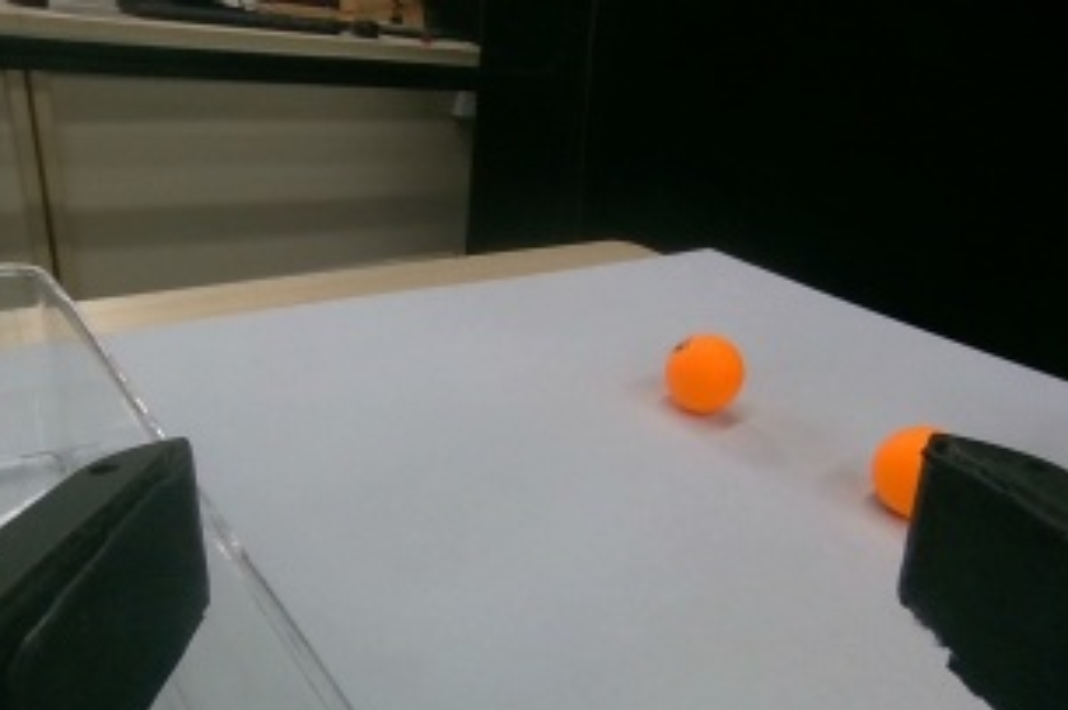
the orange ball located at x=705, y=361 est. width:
4 centimeters
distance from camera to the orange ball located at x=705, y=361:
38 centimeters
